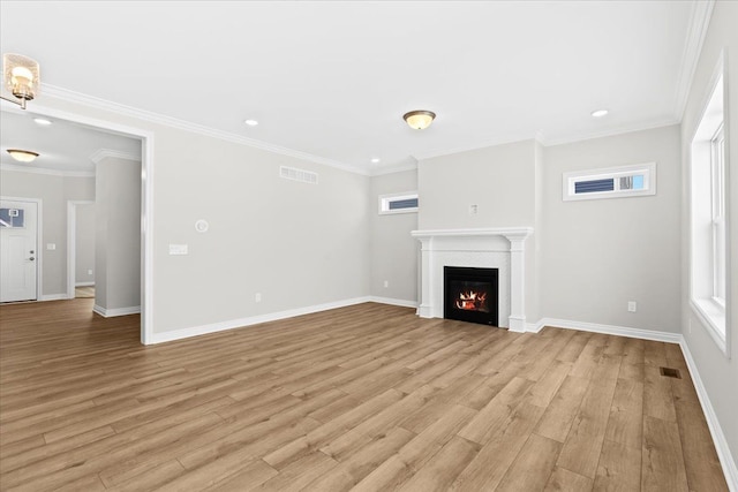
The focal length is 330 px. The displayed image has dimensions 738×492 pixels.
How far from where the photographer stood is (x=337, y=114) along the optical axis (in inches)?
160

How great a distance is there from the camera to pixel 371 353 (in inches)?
144

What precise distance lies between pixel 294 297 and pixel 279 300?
11.7 inches

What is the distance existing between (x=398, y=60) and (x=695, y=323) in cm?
349

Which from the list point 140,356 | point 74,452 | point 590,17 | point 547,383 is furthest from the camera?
point 140,356

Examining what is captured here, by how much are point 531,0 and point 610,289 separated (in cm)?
389

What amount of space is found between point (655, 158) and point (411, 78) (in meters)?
3.45

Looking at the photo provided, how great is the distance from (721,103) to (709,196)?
1112 millimetres

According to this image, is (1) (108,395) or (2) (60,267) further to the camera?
(2) (60,267)

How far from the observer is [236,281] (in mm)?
4891

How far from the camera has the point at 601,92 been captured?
11.3 ft

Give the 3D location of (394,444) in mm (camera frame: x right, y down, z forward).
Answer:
(156, 1189, 1983)

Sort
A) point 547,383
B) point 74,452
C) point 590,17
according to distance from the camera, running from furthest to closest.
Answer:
point 547,383
point 590,17
point 74,452

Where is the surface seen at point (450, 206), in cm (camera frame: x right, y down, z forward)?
(135, -65, 549)

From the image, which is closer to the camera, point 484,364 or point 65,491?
point 65,491

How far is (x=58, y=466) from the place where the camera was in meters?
1.78

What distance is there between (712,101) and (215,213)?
203 inches

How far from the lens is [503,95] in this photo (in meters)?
3.51

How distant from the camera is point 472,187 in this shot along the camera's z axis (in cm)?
524

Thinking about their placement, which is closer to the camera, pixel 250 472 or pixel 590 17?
pixel 250 472

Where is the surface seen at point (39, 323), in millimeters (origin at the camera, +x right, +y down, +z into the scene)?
(-5112, 1200, 5137)

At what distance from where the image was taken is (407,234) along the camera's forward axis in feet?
21.5

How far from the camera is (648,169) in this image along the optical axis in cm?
426
